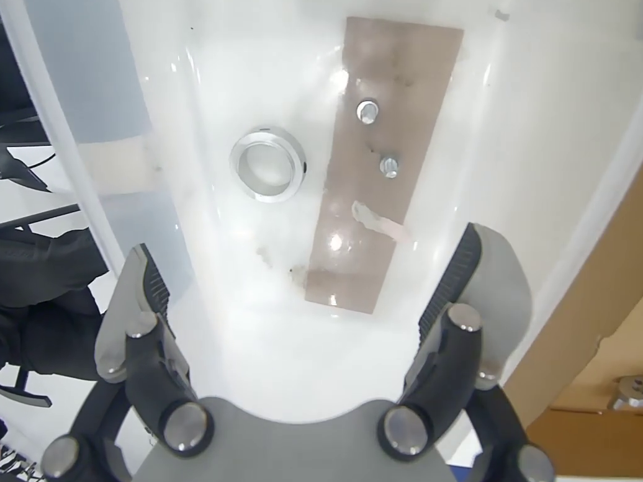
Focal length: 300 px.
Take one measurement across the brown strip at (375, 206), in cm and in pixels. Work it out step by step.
Real size ≈ 21.3 cm
Edge pixels: (359, 311), (405, 23)
Size in the image = √((405 - 359)² + (311 - 23)²) = 292 px
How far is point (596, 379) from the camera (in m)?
0.260
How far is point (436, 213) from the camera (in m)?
0.205
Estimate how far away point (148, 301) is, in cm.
9.7
